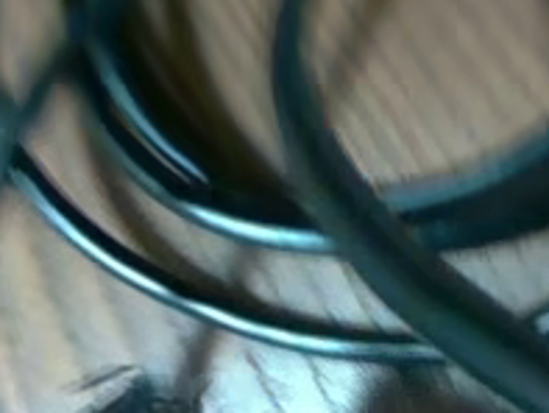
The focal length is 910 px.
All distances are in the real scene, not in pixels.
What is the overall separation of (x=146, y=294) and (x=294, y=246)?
2.7 cm

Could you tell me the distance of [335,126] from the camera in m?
0.13

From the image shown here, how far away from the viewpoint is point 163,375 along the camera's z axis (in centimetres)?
13.6

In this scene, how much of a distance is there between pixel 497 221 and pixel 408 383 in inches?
0.94

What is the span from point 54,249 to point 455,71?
69 mm

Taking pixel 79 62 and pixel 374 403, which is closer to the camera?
pixel 374 403

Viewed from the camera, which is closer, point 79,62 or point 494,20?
point 494,20

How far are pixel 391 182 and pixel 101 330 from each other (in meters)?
0.05

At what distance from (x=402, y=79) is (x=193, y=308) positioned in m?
0.04

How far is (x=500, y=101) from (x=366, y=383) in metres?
0.04

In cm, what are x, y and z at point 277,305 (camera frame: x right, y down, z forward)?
(0.1, 1.4, 13.0)

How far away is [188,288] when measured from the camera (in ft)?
0.44

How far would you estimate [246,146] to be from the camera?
138mm

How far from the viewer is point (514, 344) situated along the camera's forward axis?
0.211ft

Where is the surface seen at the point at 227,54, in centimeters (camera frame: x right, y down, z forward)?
(-0.7, -2.4, 14.4)

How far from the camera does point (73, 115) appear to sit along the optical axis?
6.14 inches

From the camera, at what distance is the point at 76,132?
0.15m

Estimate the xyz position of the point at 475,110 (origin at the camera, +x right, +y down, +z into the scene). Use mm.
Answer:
(28, -13, 122)

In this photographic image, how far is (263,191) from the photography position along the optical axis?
0.438 ft

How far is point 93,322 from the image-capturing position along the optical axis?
14.4 cm
